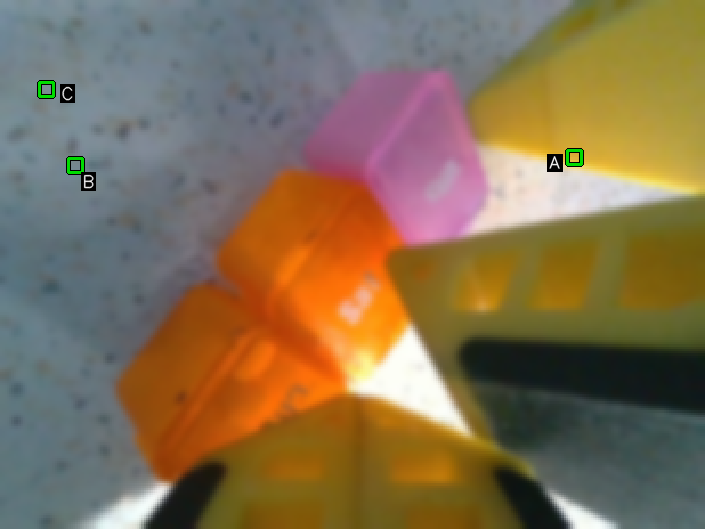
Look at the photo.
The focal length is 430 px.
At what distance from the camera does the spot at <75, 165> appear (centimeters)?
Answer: 8 centimeters
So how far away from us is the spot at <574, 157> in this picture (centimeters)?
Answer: 11 centimeters
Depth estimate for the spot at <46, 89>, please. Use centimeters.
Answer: 8 centimeters
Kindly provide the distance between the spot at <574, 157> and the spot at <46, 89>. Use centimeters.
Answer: 12 centimeters
